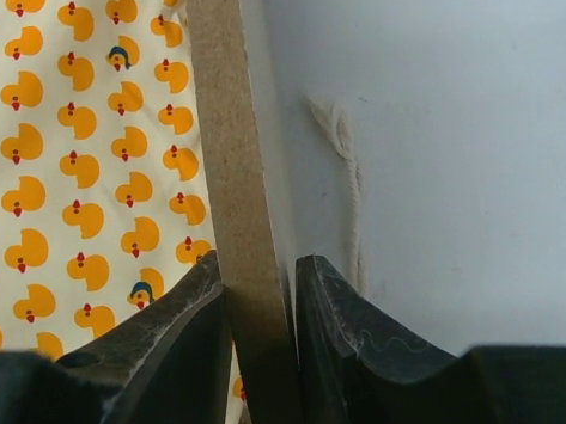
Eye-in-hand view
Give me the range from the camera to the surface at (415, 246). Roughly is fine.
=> 0.36m
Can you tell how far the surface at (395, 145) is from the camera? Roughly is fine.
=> 0.37m
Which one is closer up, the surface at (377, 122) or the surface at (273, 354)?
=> the surface at (273, 354)
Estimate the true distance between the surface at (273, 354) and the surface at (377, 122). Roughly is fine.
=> 0.29m
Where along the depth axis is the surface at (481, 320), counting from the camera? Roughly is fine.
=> 0.35m
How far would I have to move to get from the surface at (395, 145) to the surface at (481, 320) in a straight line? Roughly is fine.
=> 0.13m
